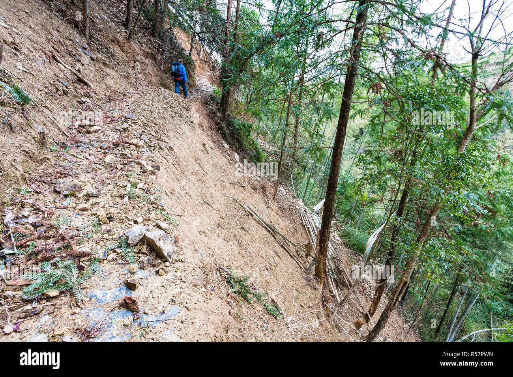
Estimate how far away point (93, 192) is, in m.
2.852
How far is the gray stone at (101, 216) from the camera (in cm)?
255.7
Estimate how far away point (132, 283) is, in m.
2.023
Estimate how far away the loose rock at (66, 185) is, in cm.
279.7
